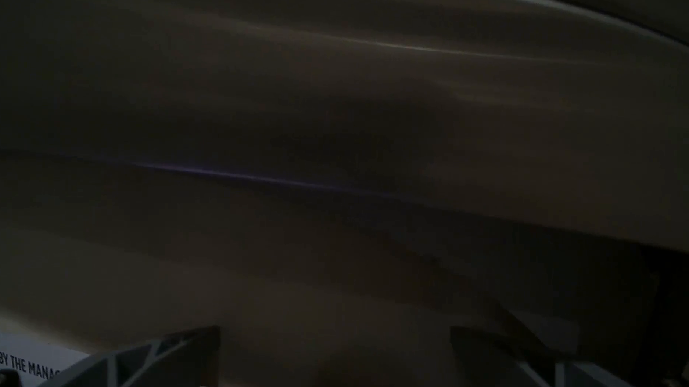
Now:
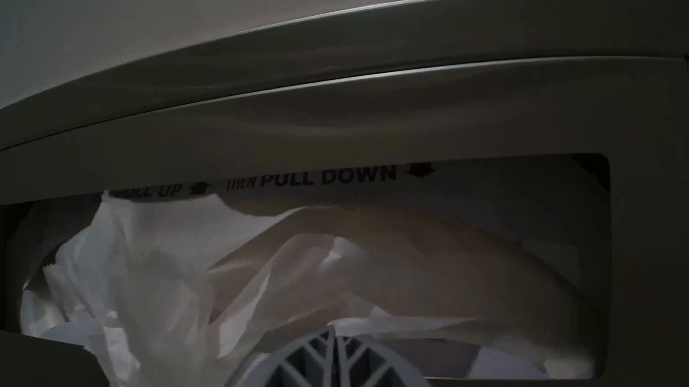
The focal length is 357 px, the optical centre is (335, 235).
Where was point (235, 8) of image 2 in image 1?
out of view
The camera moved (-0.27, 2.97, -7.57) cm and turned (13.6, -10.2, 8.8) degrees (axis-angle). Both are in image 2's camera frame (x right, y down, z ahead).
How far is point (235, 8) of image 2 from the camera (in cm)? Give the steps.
Same point in image 1: out of view, so can't triangulate
Estimated depth ≈ 14.5 cm
